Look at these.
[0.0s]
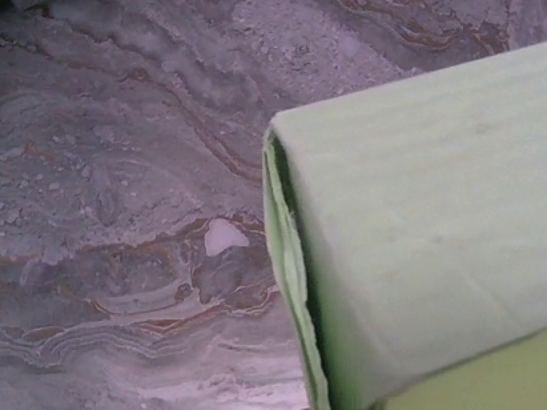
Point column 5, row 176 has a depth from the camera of 25.7 centimetres.
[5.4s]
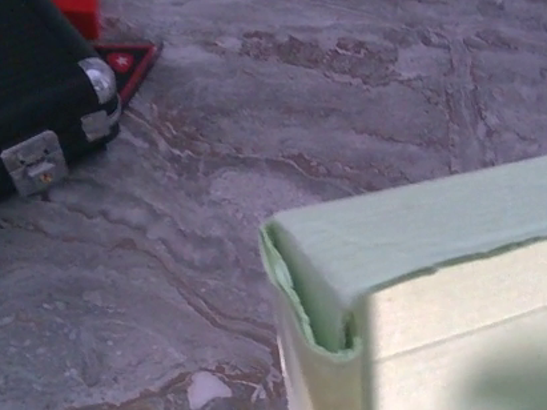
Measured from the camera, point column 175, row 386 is 26.5 centimetres away.
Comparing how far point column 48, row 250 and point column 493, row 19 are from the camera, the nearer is point column 48, row 250.
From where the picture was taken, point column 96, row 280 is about 28.4 centimetres away.
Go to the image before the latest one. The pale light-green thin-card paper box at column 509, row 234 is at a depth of 5.2 centimetres.
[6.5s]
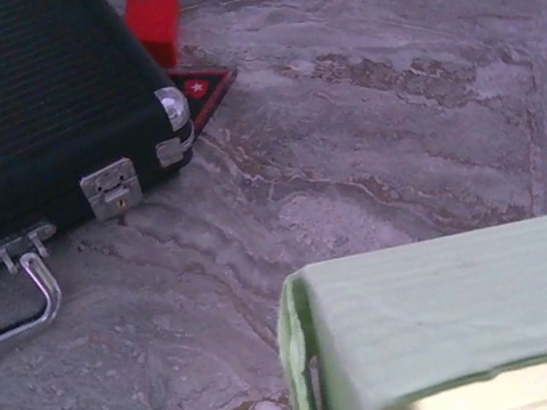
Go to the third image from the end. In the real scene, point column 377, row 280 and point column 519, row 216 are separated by 1.7 centimetres, point to point.
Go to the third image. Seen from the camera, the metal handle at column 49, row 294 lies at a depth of 26.4 centimetres.
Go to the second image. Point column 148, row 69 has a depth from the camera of 35.0 centimetres.
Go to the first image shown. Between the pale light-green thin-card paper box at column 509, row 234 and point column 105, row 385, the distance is 23.7 centimetres.
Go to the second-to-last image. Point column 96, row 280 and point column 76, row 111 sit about 8.7 centimetres from each other.
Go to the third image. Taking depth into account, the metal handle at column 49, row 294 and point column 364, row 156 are 19.8 centimetres apart.
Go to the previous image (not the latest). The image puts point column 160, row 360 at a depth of 27.0 centimetres.
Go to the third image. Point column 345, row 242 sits 30.7 centimetres from the camera.
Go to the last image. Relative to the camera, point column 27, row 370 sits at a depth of 26.2 centimetres.
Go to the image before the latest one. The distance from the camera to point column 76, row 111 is 26.7 centimetres.
